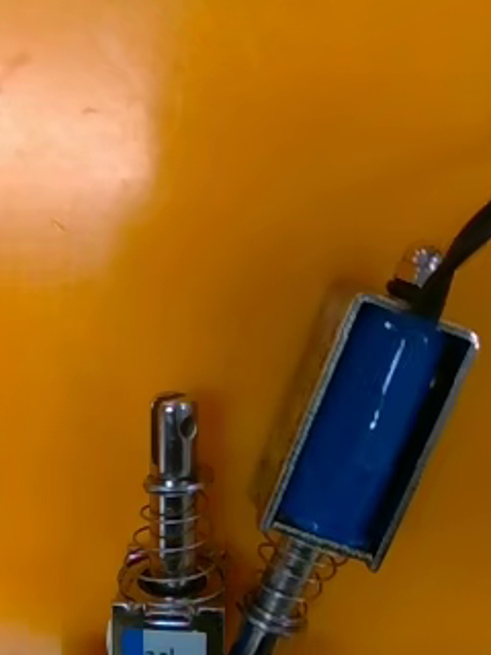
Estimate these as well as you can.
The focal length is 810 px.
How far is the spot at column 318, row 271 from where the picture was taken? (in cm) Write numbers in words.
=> Ten centimetres.
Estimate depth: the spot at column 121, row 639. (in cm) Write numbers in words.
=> Ten centimetres.
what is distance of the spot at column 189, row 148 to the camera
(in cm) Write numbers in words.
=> Ten centimetres.
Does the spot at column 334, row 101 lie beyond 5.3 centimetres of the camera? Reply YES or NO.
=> YES.
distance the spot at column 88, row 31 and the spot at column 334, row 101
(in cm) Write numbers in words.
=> Three centimetres.
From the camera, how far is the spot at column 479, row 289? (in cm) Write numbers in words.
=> Eleven centimetres.
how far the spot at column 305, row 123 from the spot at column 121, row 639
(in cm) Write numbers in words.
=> Seven centimetres.
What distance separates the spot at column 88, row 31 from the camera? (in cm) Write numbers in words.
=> Ten centimetres.
